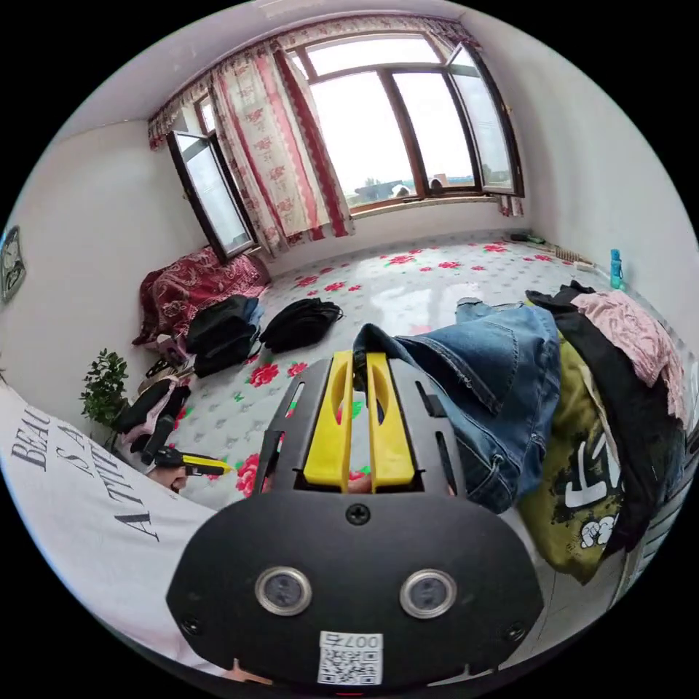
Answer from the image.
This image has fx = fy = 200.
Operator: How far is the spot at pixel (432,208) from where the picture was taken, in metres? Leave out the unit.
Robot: 1.352
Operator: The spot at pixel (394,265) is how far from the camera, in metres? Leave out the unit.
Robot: 1.281
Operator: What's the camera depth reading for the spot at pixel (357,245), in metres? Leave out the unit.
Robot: 1.632
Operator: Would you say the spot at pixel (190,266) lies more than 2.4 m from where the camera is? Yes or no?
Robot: No
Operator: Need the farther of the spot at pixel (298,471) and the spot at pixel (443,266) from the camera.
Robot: spot at pixel (443,266)
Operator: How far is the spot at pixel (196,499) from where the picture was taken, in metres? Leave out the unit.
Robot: 0.397
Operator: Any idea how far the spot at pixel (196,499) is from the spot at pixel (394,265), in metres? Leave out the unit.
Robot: 1.537
